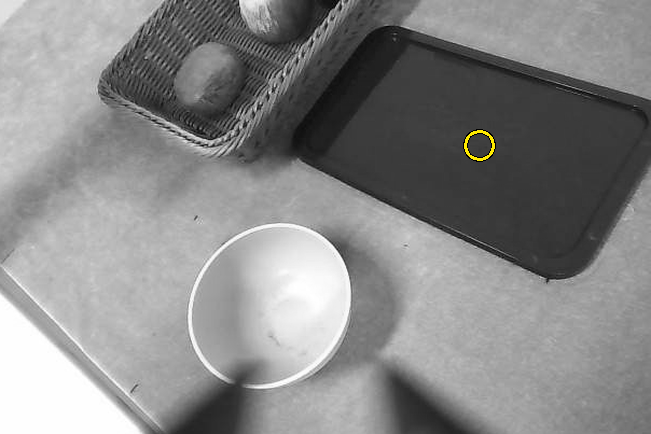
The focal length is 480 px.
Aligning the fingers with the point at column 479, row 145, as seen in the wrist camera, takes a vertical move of 1.3 centimetres up.
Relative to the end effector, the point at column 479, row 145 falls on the right.
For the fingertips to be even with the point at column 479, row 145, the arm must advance 29.8 centimetres.
